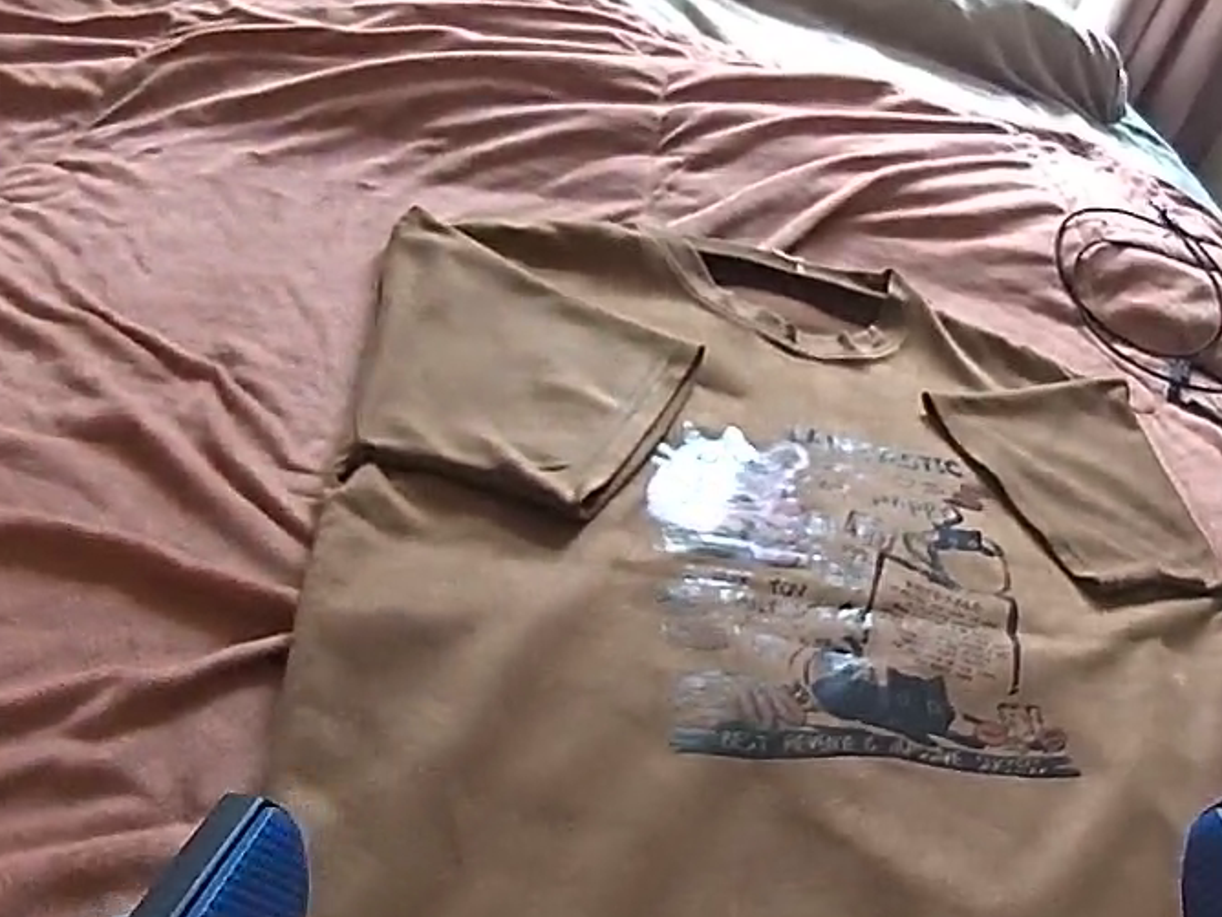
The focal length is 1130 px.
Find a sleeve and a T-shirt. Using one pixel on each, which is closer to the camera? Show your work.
Sleeve: at (507, 381), depth ≈ 57.5 cm
T-shirt: at (772, 687), depth ≈ 47.1 cm
Comparison: 47.1 < 57.5
Answer: T-shirt
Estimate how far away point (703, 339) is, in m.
0.670
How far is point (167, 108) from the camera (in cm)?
66.7
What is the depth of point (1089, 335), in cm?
88.2
